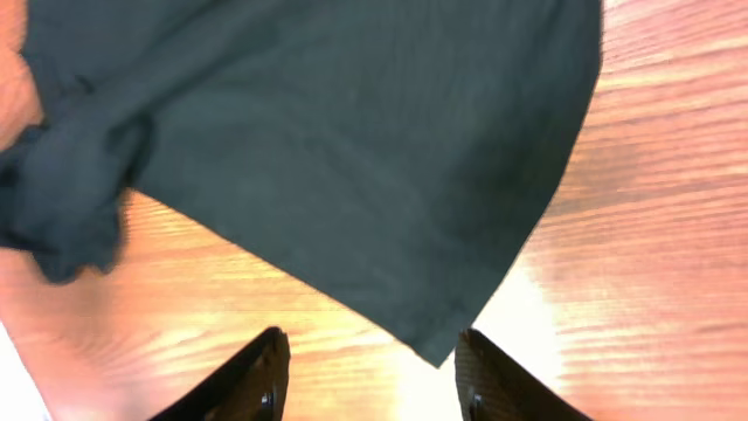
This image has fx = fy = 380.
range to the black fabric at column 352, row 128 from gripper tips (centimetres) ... 20
